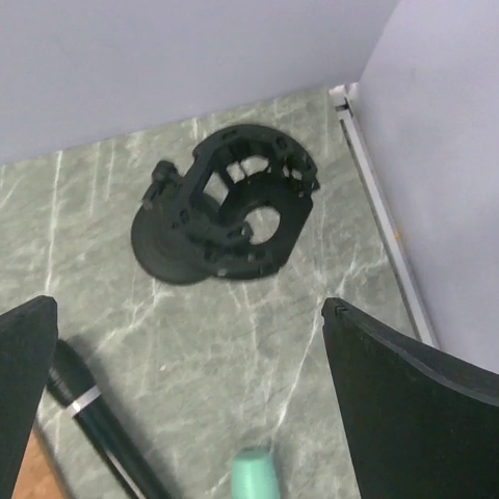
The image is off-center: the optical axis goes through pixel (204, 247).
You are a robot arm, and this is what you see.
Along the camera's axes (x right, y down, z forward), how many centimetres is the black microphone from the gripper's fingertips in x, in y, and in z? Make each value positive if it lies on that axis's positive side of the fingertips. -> (-12.2, 11.8, 28.4)
